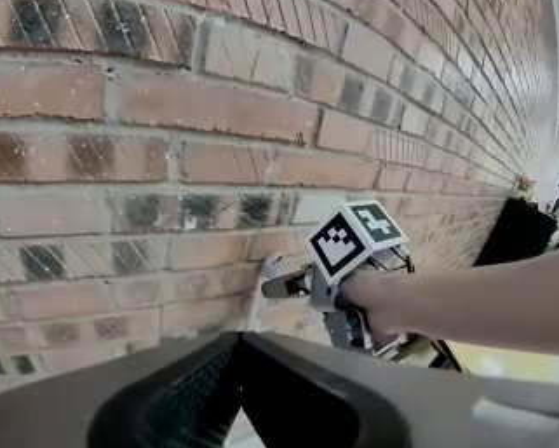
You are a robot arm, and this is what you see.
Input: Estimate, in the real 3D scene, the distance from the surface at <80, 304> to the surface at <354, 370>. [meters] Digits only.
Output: 0.330
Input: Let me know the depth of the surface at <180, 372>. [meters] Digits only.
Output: 0.071
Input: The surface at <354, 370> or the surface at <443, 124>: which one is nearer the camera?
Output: surface at <354, 370>
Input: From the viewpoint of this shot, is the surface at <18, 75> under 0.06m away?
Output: no
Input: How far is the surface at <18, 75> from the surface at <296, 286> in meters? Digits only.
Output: 0.374
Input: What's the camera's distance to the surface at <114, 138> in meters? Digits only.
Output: 0.208
